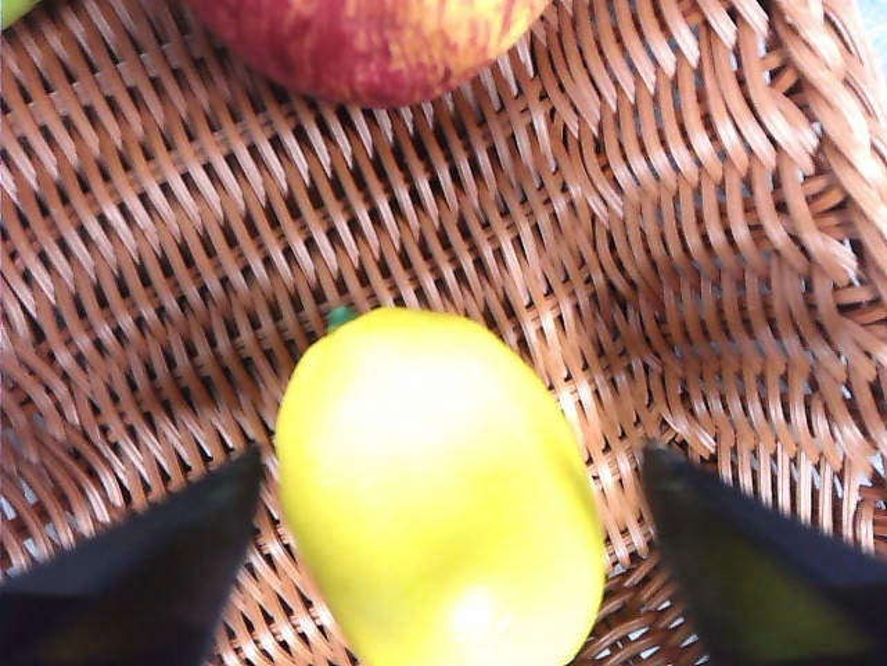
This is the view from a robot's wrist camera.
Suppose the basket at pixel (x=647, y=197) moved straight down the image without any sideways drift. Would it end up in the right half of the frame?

yes

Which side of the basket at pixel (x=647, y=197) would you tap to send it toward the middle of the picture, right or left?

right

